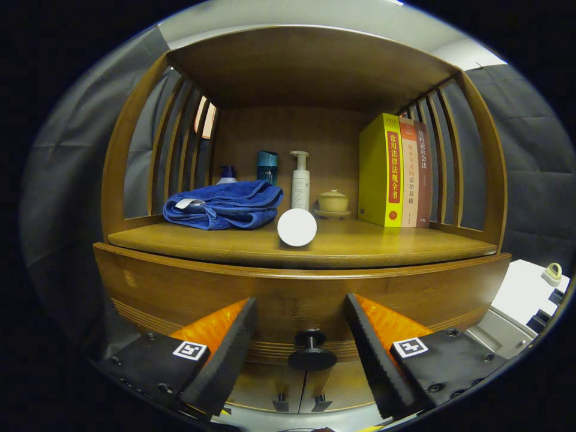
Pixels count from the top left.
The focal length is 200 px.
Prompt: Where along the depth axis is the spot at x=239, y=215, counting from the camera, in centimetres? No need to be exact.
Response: ~29 centimetres

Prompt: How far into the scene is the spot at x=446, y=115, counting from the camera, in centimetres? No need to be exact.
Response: ~25 centimetres

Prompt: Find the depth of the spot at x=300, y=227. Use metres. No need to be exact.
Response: ~0.20 metres

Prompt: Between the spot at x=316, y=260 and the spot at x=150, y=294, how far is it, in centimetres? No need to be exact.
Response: ~19 centimetres

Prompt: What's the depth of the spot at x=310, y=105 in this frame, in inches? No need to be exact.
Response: ~21 inches

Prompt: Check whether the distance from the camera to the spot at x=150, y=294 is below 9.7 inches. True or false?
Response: true

